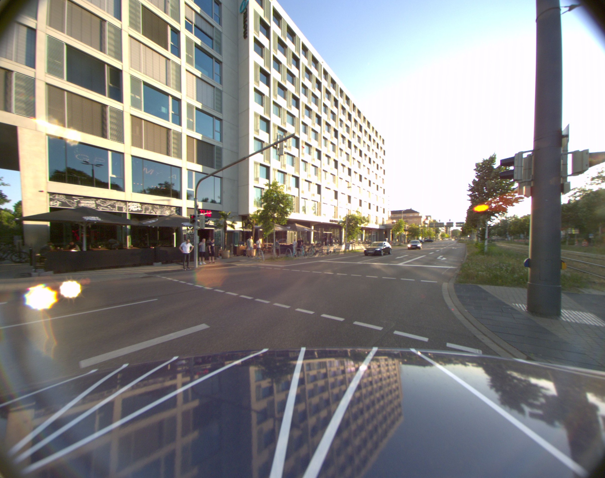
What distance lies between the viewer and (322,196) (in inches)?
1383

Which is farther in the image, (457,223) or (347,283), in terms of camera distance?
(457,223)

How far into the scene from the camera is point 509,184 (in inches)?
174

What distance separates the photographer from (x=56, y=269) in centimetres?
1011

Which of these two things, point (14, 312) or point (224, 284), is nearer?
point (14, 312)

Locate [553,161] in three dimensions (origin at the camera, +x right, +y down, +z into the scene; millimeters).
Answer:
(4576, -1461, 3887)

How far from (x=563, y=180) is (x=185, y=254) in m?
14.3

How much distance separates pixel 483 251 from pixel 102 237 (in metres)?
69.1

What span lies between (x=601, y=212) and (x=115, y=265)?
4740cm

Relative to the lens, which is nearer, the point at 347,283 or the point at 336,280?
the point at 347,283

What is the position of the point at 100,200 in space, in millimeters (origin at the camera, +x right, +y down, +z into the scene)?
(-14962, -2999, 15598)

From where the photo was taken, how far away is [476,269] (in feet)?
30.8

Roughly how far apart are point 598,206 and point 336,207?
3238 cm

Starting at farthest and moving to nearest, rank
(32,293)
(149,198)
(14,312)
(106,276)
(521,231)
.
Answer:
(521,231) → (149,198) → (106,276) → (32,293) → (14,312)

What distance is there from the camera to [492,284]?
7.16 metres

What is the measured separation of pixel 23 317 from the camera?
505 centimetres

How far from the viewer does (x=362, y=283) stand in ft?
26.2

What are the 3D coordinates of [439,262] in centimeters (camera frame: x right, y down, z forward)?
(931, 148, 1461)

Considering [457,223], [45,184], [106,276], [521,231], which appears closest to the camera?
[106,276]

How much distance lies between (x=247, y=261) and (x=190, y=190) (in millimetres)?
10012

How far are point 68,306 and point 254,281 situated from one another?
5381 millimetres

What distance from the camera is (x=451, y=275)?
372 inches

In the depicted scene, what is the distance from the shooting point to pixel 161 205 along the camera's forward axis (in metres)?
18.6
